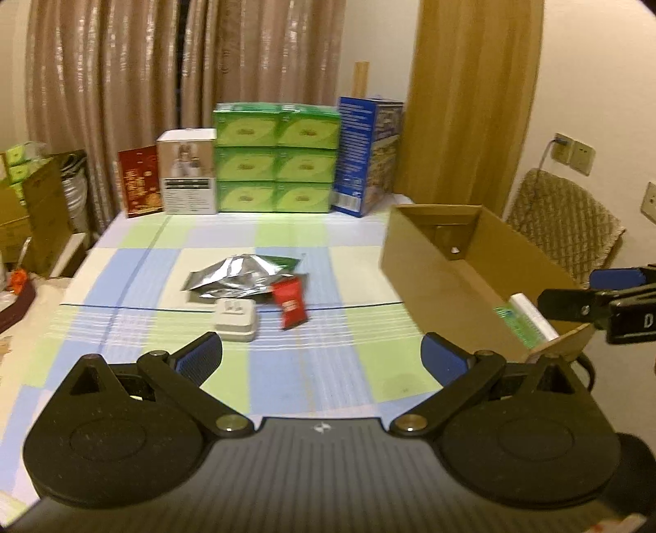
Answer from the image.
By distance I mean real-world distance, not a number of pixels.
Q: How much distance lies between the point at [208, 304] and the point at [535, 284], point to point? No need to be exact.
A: 54 centimeters
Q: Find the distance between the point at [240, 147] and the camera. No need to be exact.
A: 61 centimeters
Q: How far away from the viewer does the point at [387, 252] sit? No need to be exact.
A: 53 centimeters
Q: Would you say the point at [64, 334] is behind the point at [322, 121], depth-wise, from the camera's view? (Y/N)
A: N
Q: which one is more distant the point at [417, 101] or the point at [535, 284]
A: the point at [417, 101]
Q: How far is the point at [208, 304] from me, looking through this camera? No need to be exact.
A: 45 centimeters
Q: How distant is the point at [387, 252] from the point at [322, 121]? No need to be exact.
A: 31 centimeters
